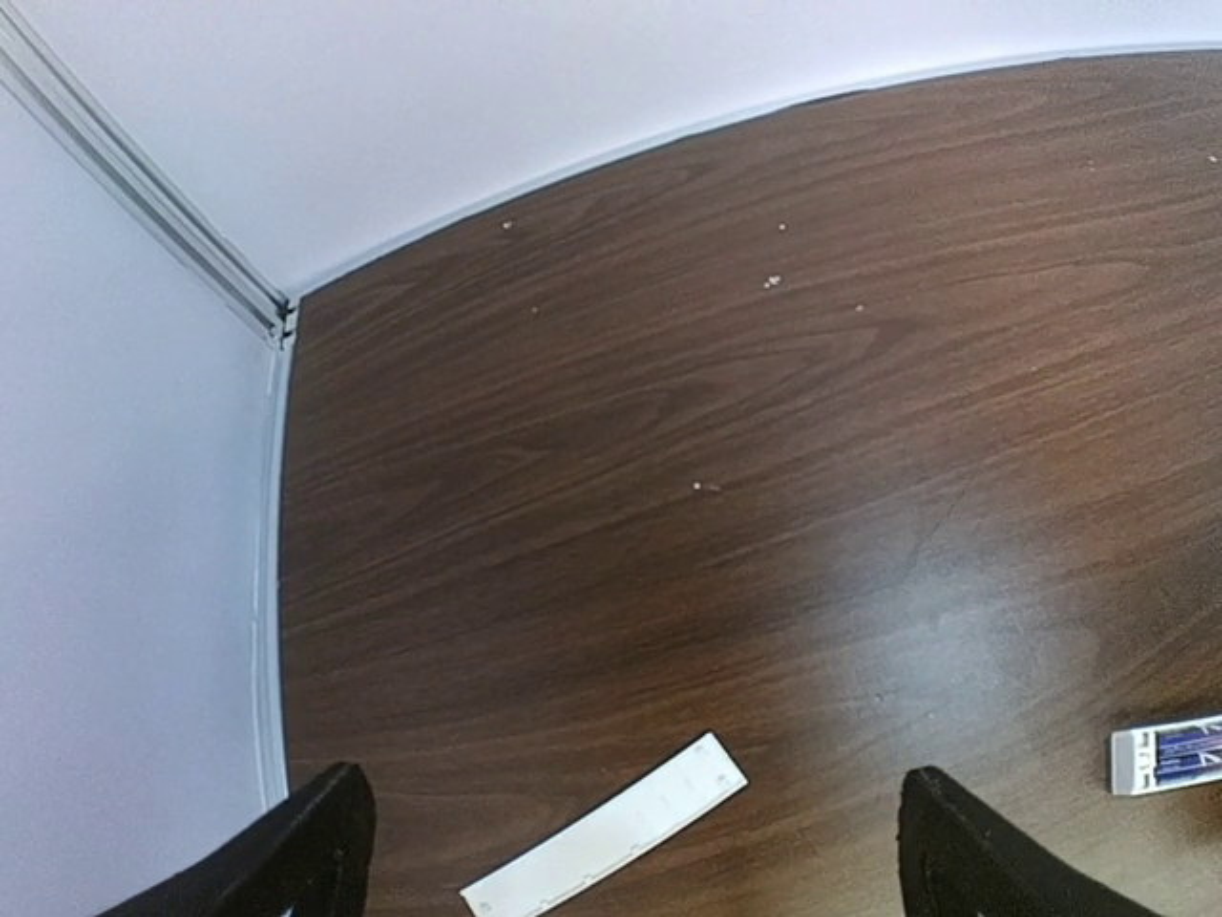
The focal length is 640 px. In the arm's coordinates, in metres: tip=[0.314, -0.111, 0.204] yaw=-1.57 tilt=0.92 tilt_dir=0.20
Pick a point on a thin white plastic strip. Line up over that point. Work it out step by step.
Thin white plastic strip: at (697, 778)
Spot straight below the gripper: (746, 789)
Gap right in the image ≈ -0.022 m
Gap up in the image ≈ 0.006 m
Image right, in the arm's axes = (cos(yaw), sin(yaw)) = (cos(-1.57), sin(-1.57)) = (0.001, -1.000)
Image up, in the arm's axes = (-sin(yaw), cos(yaw)) = (1.000, 0.001)
Move = gap right × image right + gap up × image up = -0.022 × (0.001, -1.000) + 0.006 × (1.000, 0.001) = (0.006, 0.022) m
Goal = tip + move = (0.314, -0.111) + (0.006, 0.022) = (0.320, -0.089) m
Length of the move = √(0.006² + 0.022²) = 0.023 m
Lined up to begin with (within 0.02 m)? 0.023 ≥ 0.02, so no
